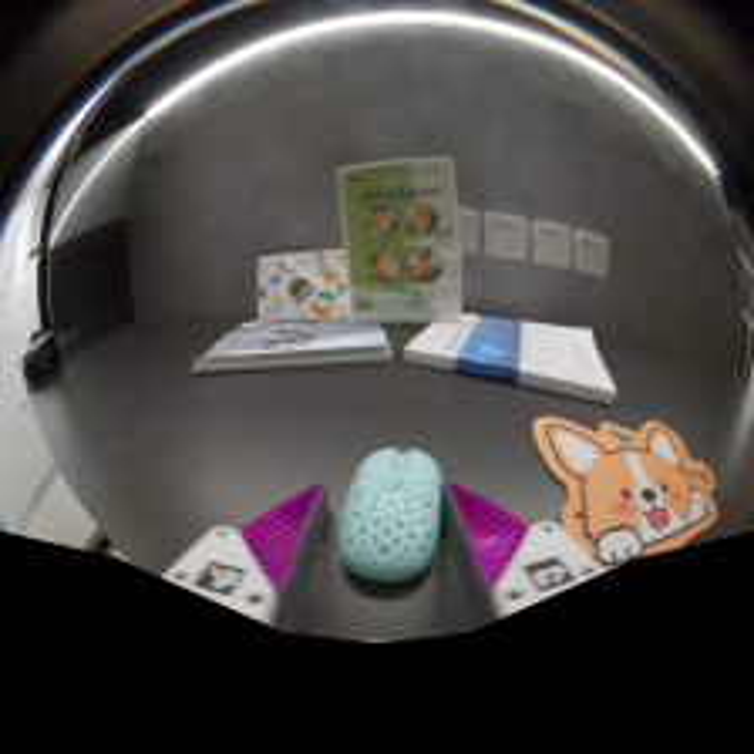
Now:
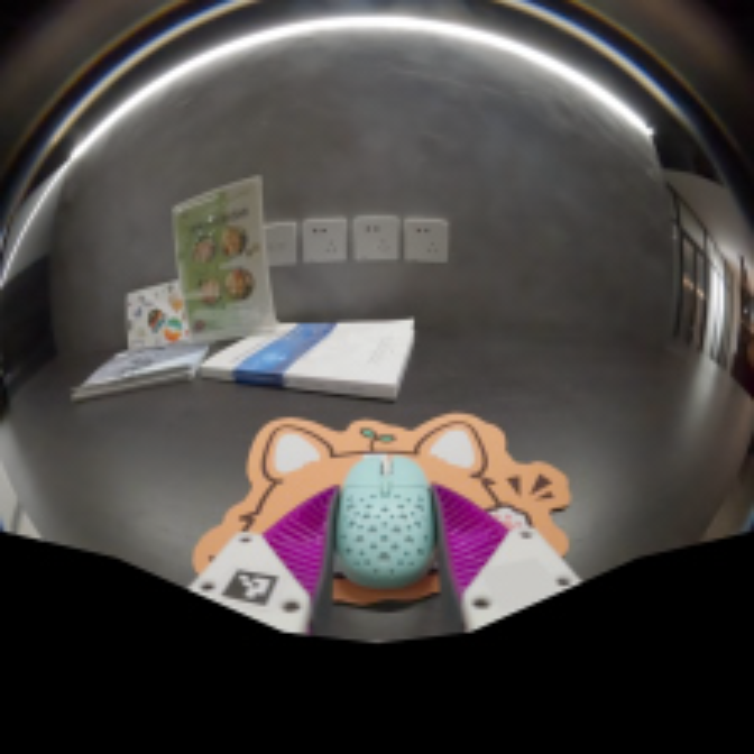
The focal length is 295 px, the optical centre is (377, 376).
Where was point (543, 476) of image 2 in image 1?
[704, 470]
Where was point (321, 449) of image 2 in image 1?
[595, 448]
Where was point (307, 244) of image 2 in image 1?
[490, 237]
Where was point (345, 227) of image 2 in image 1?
[526, 228]
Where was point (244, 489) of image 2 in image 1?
[557, 490]
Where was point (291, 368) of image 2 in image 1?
[522, 365]
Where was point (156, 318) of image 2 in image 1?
[301, 288]
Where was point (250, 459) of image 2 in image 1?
[546, 457]
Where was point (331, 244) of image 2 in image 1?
[513, 241]
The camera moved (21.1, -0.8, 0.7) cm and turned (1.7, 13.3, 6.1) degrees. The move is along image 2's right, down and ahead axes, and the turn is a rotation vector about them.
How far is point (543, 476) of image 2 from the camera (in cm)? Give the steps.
In image 1: (704, 470)
Lens distortion: too large to triangulate
Estimated depth ≈ 21.1 cm
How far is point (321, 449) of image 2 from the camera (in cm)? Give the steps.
In image 1: (595, 448)
Lens distortion: too large to triangulate
Estimated depth ≈ 25.4 cm
